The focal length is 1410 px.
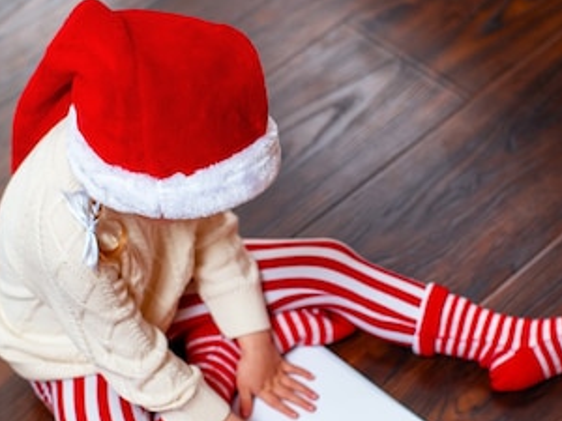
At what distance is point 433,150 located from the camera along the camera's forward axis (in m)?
1.64

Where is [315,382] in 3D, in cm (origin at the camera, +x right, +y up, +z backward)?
(4, -18, -143)

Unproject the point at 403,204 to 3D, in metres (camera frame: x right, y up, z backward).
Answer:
(0.14, 0.01, -1.59)

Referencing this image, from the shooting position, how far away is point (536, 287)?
1503mm

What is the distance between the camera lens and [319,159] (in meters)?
1.64

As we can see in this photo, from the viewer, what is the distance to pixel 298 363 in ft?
4.76

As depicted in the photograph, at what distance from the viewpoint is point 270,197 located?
1.62 metres

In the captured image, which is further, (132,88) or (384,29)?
(384,29)

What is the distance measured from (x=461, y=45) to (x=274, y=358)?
52 centimetres

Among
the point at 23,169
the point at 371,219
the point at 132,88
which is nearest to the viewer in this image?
the point at 132,88

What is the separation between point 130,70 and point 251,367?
1.44 ft

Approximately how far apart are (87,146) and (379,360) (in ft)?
1.60

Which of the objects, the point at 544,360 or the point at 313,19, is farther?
the point at 313,19

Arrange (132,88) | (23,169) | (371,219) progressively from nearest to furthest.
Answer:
(132,88) < (23,169) < (371,219)

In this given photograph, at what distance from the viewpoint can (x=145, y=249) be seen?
4.19 ft

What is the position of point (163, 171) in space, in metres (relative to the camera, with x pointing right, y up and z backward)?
(-0.09, 0.03, -1.08)

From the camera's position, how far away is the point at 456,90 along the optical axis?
1.69m

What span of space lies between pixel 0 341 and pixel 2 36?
1.87 feet

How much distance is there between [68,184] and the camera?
1187 mm

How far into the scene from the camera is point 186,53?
3.53ft

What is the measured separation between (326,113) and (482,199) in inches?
8.9

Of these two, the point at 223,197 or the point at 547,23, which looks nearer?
the point at 223,197

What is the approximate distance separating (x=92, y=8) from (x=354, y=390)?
0.51 metres
